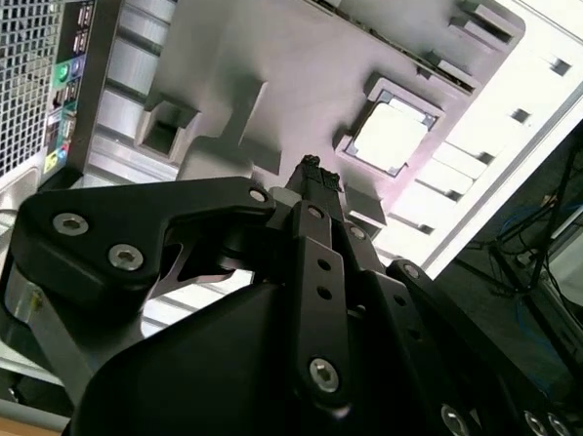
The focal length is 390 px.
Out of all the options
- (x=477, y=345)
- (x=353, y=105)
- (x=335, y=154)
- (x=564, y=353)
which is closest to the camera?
(x=477, y=345)

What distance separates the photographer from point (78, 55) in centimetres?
25.1

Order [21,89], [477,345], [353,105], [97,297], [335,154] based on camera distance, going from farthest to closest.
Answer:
[335,154] → [353,105] → [21,89] → [477,345] → [97,297]

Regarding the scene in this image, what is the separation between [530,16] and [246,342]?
0.298 m

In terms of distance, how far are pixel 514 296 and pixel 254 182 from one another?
114.0 cm

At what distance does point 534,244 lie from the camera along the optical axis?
1280mm

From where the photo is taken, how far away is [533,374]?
5.780ft

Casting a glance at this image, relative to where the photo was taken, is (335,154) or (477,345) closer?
(477,345)

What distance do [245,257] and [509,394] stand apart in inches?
2.75

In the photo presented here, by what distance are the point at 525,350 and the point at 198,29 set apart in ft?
6.263

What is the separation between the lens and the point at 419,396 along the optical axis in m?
0.068

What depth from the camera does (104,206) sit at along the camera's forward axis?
0.081 meters

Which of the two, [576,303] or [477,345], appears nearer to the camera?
[477,345]

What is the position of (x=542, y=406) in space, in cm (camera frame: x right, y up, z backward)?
(5.4, -4.1, -8.5)

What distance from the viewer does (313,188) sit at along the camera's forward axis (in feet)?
0.495

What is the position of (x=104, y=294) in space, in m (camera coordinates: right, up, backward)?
(-0.033, -0.013, -0.067)

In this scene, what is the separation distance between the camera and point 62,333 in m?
0.067

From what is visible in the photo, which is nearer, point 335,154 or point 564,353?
point 335,154

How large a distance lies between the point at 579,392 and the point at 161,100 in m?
2.288

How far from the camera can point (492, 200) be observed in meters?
0.336

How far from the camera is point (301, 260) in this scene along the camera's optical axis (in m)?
0.090

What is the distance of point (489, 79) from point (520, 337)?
66.92 inches

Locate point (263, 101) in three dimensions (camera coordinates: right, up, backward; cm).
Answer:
(-2.1, 8.7, -28.9)
